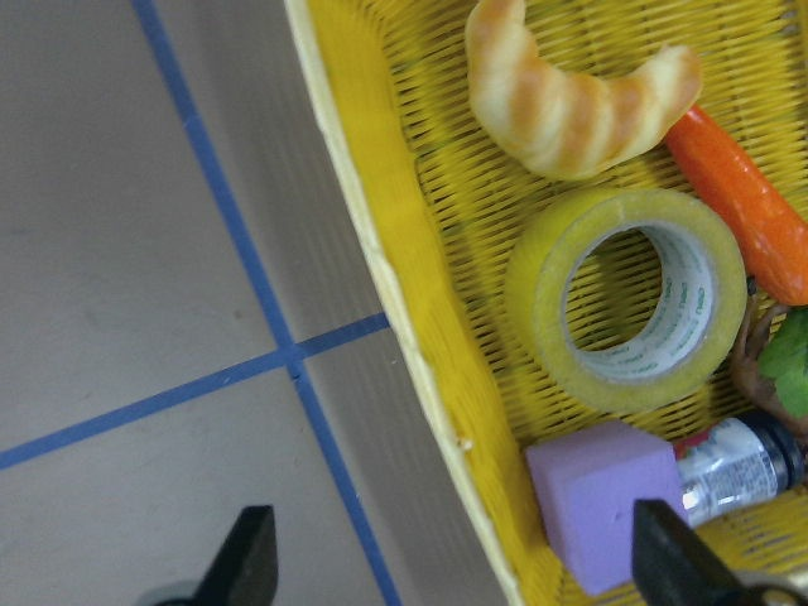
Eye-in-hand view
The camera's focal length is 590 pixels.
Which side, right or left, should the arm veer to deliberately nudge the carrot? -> right
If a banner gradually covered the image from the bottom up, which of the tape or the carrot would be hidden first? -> the tape
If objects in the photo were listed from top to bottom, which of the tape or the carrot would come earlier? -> the carrot
